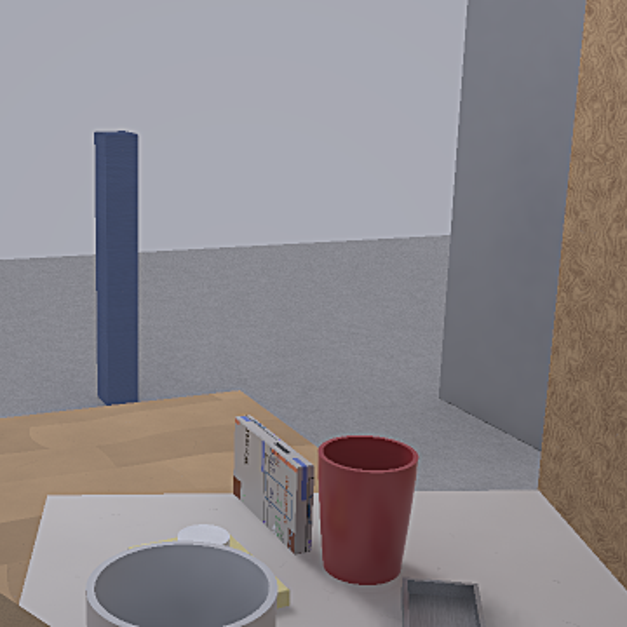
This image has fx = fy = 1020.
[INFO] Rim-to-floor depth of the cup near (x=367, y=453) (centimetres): 6.3
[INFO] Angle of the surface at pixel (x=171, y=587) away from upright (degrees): 1
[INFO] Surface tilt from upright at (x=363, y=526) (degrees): 5
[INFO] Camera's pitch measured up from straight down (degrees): 76
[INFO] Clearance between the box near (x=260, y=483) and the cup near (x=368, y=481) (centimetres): 0.5
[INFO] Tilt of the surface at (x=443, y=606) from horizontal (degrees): 0
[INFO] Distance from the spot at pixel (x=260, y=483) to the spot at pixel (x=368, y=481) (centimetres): 10.8
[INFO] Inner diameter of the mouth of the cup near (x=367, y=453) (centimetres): 5.1
